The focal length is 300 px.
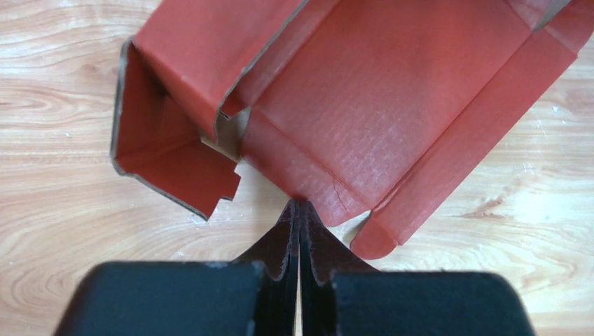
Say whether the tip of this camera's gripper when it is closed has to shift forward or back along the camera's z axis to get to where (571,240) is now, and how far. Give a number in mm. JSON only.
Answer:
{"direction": "forward", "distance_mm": 21}

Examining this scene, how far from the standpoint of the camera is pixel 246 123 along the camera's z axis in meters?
0.143

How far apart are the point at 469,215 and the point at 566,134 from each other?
0.218 feet

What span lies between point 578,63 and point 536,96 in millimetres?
32

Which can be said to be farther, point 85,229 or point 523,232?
point 523,232

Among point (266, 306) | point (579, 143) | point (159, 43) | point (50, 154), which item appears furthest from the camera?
point (579, 143)

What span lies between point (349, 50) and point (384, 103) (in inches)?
1.18

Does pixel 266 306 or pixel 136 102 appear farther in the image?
pixel 136 102

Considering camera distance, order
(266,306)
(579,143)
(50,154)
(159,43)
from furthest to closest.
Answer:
(579,143) > (50,154) > (159,43) > (266,306)

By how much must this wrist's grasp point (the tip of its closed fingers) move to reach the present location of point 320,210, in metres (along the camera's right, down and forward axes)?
(0.010, 0.002, 0.001)

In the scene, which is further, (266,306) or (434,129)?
(434,129)

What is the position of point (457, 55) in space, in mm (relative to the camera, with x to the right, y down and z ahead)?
(74, -55, 143)

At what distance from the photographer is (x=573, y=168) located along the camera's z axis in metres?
0.163

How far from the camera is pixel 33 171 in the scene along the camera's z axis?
5.47 inches

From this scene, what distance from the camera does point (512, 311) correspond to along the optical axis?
3.1cm

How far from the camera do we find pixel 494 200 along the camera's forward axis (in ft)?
0.531

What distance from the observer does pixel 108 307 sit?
3.0 cm

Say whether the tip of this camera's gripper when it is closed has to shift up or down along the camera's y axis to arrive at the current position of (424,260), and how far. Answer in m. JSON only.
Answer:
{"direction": "down", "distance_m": 0.031}

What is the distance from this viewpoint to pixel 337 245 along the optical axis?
0.091 metres

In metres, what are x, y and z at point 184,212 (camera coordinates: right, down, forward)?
(-0.058, 0.020, 0.148)

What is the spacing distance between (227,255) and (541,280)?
0.587ft

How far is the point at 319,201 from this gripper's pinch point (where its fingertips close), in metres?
0.010

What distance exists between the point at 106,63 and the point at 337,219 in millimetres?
129

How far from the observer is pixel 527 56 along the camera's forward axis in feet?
0.474

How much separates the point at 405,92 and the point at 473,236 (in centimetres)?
8.8

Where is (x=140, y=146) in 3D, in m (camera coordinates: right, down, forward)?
(-0.042, -0.006, 0.077)

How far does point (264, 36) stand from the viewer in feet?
0.203
